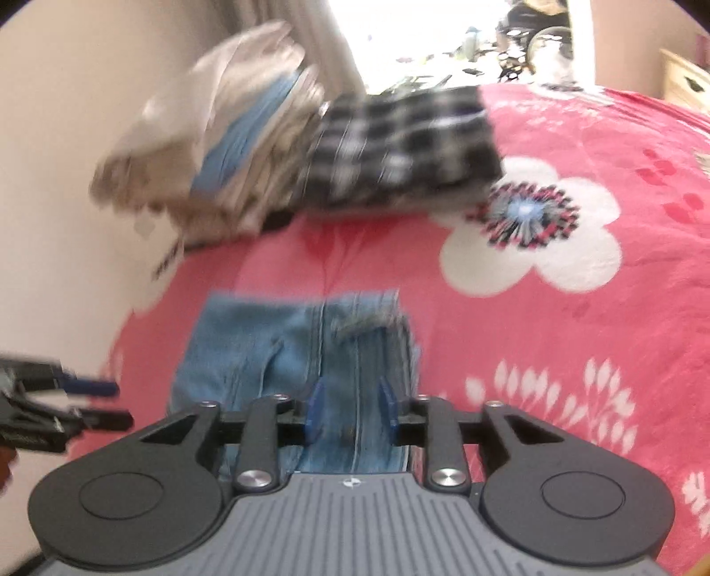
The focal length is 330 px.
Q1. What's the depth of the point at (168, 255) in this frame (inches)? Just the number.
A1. 19.8

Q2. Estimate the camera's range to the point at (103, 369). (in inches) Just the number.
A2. 15.3

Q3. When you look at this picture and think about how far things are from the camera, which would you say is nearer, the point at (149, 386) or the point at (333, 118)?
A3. point at (149, 386)

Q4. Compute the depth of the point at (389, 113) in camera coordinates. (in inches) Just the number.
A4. 16.1

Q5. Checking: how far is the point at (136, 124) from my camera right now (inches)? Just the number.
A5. 10.8

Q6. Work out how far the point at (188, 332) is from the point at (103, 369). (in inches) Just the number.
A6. 7.6

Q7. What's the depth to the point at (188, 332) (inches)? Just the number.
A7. 14.3

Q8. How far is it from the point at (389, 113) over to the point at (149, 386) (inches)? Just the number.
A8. 18.6

